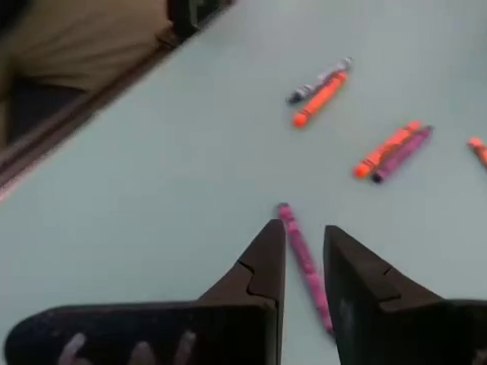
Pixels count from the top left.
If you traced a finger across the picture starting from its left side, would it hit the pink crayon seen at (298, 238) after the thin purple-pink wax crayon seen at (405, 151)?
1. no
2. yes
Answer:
1
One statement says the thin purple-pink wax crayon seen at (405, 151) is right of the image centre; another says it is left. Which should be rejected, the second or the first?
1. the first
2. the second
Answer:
2
